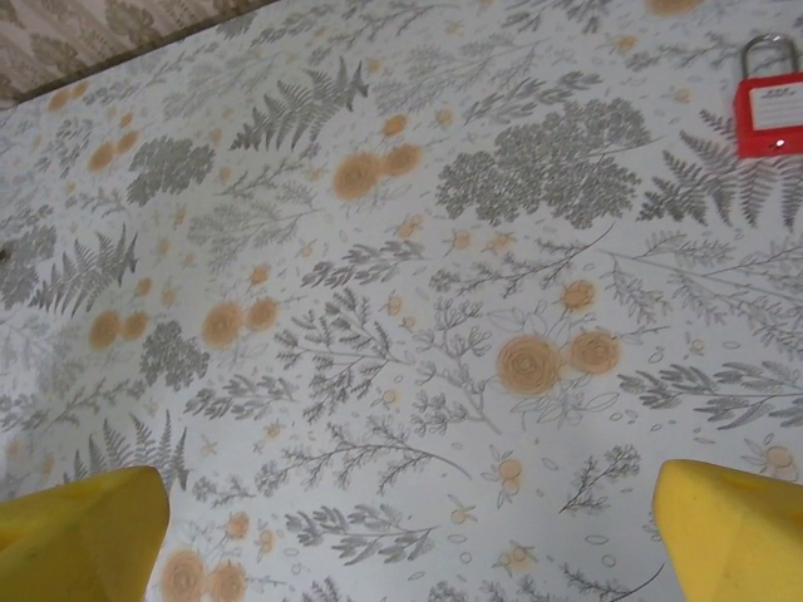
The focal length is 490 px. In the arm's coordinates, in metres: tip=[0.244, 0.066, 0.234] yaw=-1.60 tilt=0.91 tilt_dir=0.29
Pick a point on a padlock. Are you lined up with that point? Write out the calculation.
Padlock: at (769, 107)
Where the gripper would land, going straight down: (552, 503)
Error right in the picture ≈ 0.160 m
Error up in the picture ≈ 0.217 m
Picture right, in the arm's axes = (cos(yaw), sin(yaw)) = (cos(-1.60), sin(-1.60)) = (-0.029, -1.000)
Picture up, in the arm's axes = (-sin(yaw), cos(yaw)) = (1.000, -0.029)
Move = error right · picture right + error up · picture up = 0.160 · (-0.029, -1.000) + 0.217 · (1.000, -0.029) = (0.212, -0.166) m
New position = tip + move = (0.244, 0.066) + (0.212, -0.166) = (0.456, -0.100) m
Distance to move = √(0.212² + (-0.166)²) = 0.269 m
Lined up (within 0.02 m)? 0.269 ≥ 0.02, so no
